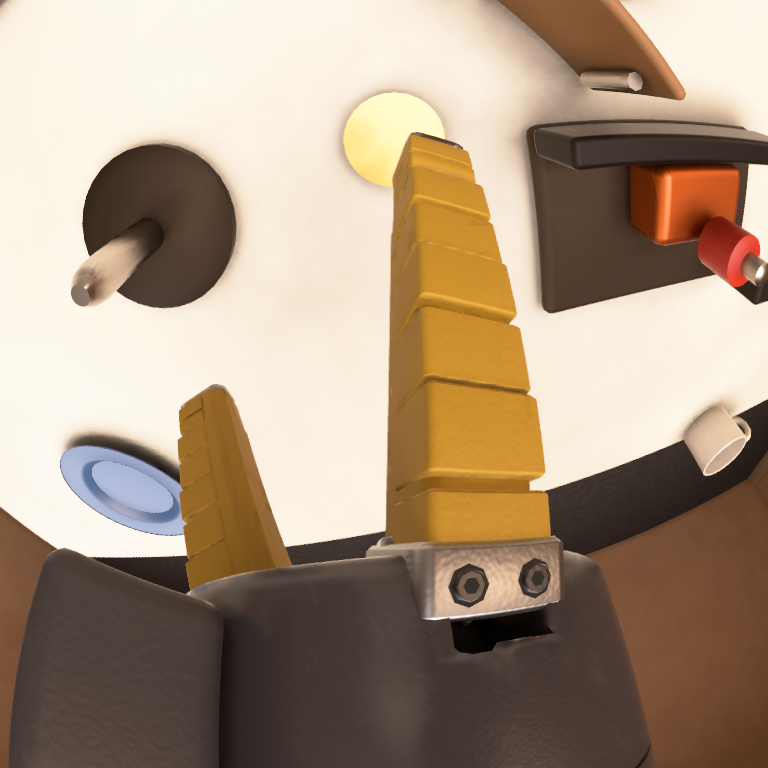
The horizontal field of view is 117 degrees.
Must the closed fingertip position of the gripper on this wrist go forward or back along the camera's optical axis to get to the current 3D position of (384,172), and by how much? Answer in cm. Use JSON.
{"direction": "forward", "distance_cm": 4.8}

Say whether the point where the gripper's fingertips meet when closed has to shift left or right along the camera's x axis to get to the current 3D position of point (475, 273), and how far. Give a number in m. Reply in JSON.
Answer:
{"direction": "right", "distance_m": 0.021}

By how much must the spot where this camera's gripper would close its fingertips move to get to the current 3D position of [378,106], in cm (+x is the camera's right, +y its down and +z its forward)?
(0.3, -13.5, 2.2)

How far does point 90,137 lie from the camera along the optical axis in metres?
0.150

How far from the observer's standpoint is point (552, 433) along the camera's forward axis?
14.86 inches

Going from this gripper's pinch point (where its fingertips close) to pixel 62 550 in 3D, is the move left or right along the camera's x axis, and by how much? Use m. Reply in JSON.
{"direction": "left", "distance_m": 0.026}

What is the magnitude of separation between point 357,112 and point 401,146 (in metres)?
0.031

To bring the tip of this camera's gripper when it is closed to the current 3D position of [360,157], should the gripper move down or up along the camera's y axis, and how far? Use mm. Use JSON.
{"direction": "up", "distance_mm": 112}

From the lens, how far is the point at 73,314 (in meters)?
0.232

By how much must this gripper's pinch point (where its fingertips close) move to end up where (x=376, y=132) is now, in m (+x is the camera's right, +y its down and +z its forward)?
(0.002, -0.124, 0.032)

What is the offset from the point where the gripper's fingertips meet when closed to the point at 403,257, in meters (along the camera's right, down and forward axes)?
(0.010, -0.011, -0.074)

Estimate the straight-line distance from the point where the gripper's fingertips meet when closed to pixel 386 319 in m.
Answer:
0.133

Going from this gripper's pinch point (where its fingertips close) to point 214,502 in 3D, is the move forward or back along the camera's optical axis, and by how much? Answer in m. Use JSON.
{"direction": "back", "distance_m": 0.045}

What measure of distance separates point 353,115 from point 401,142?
0.031 m

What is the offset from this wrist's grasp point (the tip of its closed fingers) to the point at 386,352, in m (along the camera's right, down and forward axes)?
(0.008, -0.012, 0.148)

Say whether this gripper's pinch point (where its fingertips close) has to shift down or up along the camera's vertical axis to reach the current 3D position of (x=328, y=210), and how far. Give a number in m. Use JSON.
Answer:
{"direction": "up", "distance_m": 0.094}

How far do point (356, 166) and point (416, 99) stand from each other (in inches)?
2.02

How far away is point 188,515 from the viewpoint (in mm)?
94

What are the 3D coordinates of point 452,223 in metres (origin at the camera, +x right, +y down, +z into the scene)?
(0.013, -0.030, 0.064)

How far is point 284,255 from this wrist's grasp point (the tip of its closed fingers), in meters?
0.128
